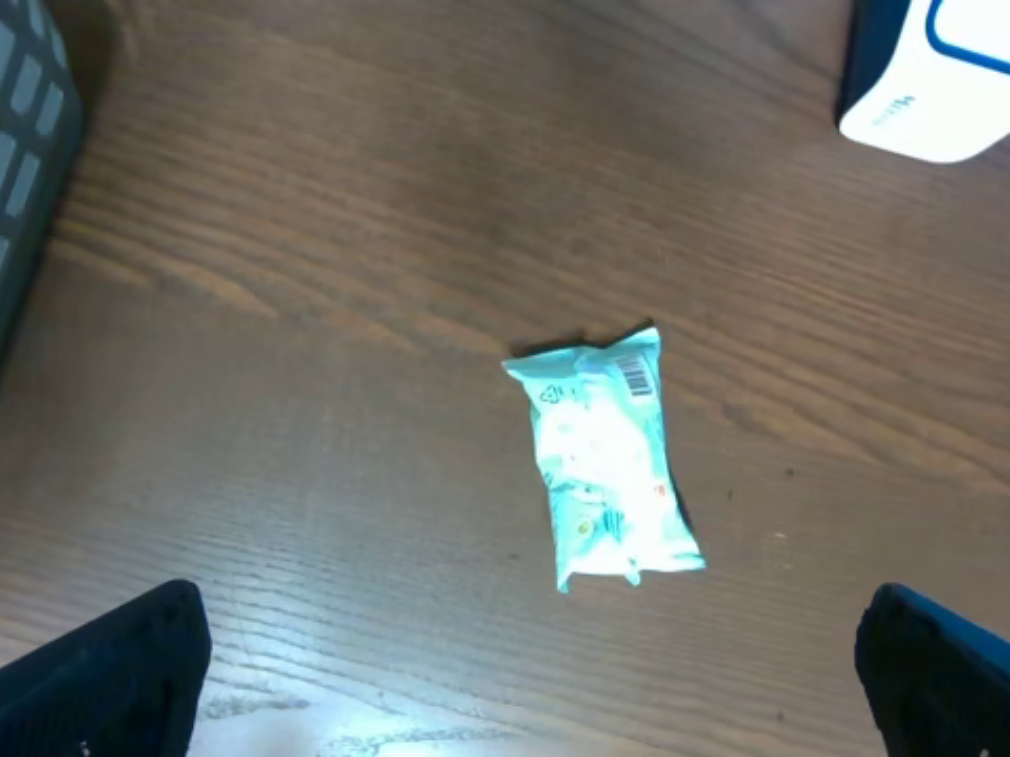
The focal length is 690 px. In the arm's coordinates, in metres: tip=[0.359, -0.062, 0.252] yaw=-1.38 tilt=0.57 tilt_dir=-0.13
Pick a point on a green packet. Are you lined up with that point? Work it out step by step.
Green packet: pixel (619, 528)
Going straight down, the gripper lands at: (425, 486)
Gap right in the image ≈ 0.091 m
Gap up in the image ≈ -0.019 m
Image right, in the arm's axes = (cos(yaw), sin(yaw)) = (cos(-1.38), sin(-1.38)) = (0.190, -0.982)
Image up, in the arm's axes = (-sin(yaw), cos(yaw)) = (0.982, 0.190)
Move = gap right × image right + gap up × image up = 0.091 × (0.190, -0.982) + (-0.019) × (0.982, 0.190) = (-0.001, -0.093) m
New position = tip + move = (0.359, -0.062) + (-0.001, -0.093) = (0.358, -0.155) m
Distance to move = √((-0.001)² + (-0.093)²) = 0.093 m
Lined up (within 0.02 m)? 0.093 ≥ 0.02, so no
